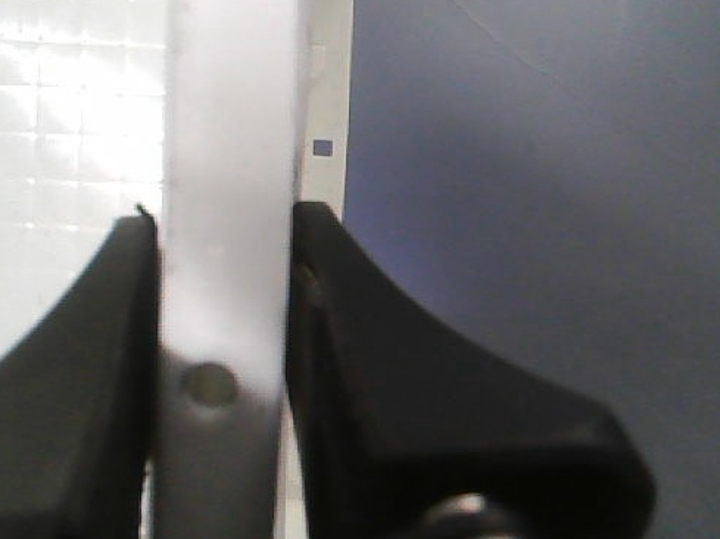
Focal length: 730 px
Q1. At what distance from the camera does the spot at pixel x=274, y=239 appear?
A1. 4.0 inches

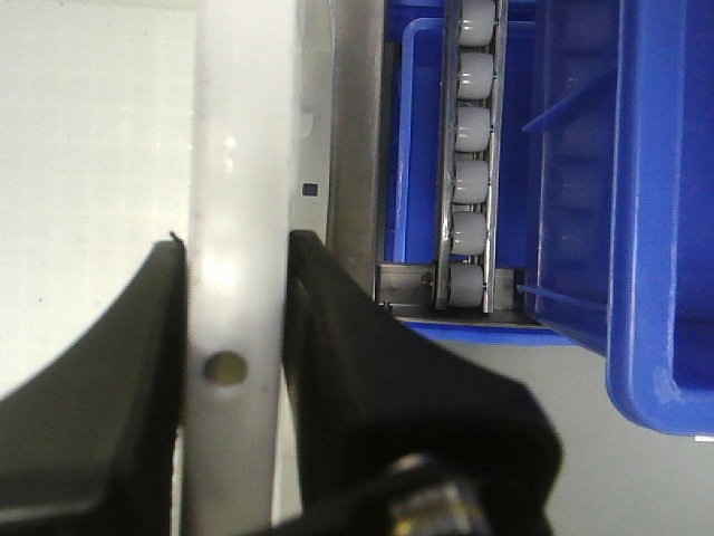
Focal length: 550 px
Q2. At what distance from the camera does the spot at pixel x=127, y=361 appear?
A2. 2.9 inches

